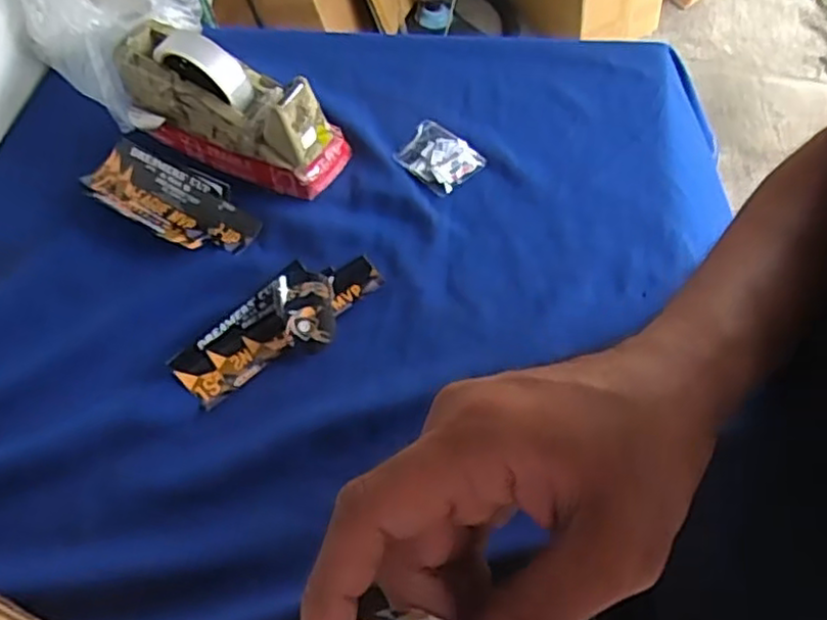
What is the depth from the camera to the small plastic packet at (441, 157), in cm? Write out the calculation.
Edge pixels: (419, 124), (481, 169)
True size parallel to the image plane ≈ 7.4 cm
Size in pixels = √((481 − 419)² + (169 − 124)²) = 77 px
Focal length ≈ 700 px
Depth = focal length × true size ÷ size in pixels = 700 × 7.4 ÷ 77 = 67.3 cm
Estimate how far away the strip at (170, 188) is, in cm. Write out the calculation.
Edge pixels: (100, 164), (253, 241)
True size parallel to the image plane ≈ 16.4 cm
Size in pixels = √((253 − 100)² + (241 − 164)²) = 171 px
Depth = focal length × true size ÷ size in pixels = 700 × 16.4 ÷ 171 = 67.1 cm
